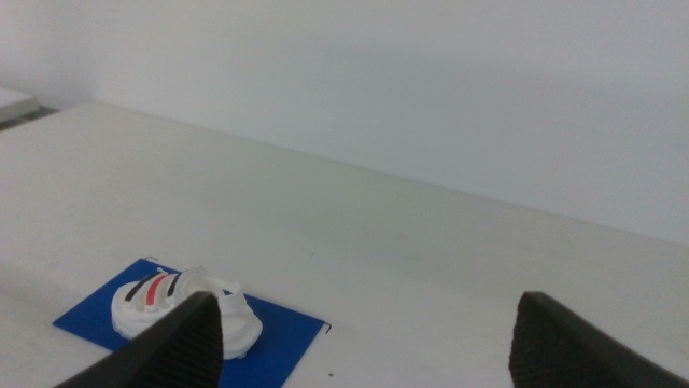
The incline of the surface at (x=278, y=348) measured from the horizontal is 1 deg.
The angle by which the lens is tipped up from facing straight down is 60 deg.
